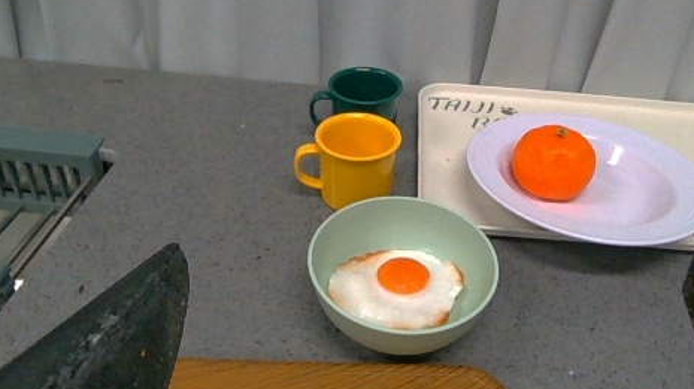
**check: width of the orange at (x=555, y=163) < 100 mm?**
Yep

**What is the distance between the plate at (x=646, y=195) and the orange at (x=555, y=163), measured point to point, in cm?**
12.4 cm

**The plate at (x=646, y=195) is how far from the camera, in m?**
0.591 m

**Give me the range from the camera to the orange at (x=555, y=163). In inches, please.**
21.2 in

